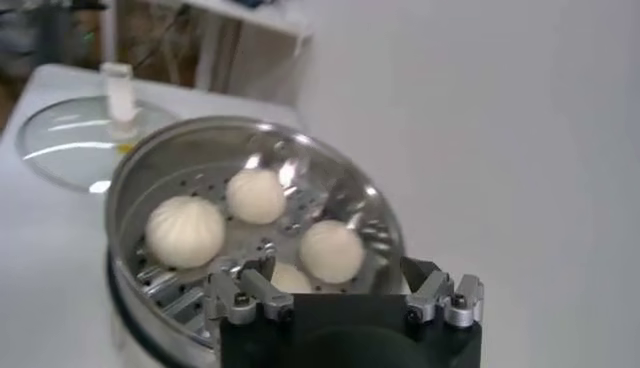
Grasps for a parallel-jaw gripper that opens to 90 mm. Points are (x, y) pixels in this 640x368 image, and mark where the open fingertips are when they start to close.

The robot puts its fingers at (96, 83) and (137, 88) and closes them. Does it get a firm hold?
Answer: Yes

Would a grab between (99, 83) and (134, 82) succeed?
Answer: Yes

